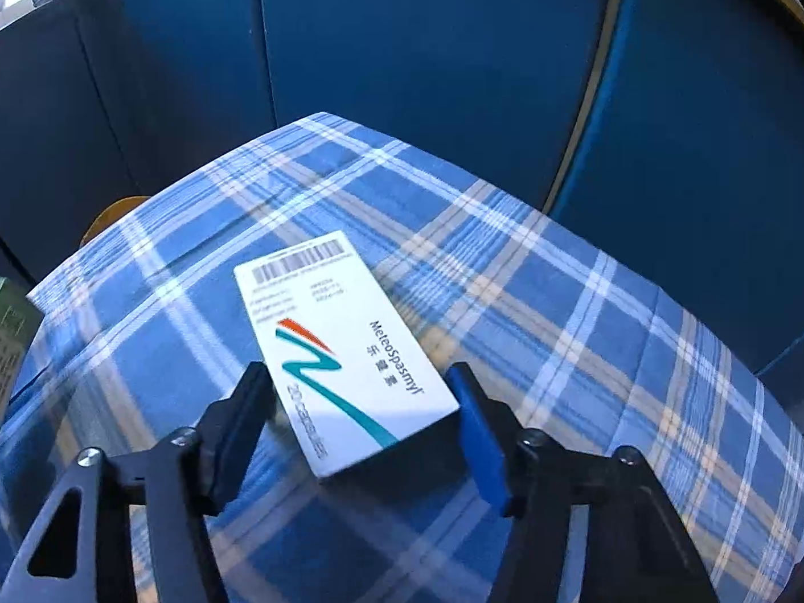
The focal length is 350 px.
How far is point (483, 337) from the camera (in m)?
0.133
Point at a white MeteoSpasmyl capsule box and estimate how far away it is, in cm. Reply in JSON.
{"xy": [357, 384], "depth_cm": 10.5}
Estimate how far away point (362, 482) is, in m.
0.100
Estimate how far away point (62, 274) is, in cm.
15.6
